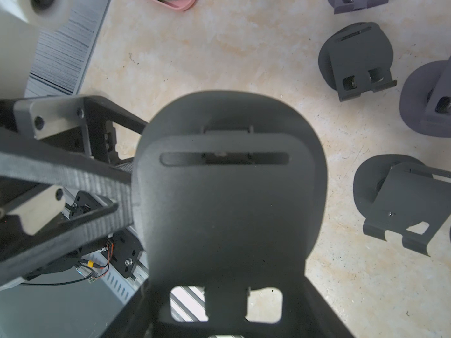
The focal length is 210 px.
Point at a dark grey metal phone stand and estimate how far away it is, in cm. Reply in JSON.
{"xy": [356, 53], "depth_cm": 26.6}
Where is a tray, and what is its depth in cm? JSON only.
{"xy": [182, 4], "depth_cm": 38.6}
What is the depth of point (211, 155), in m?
0.069
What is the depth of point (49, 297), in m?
0.495
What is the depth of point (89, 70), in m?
0.478
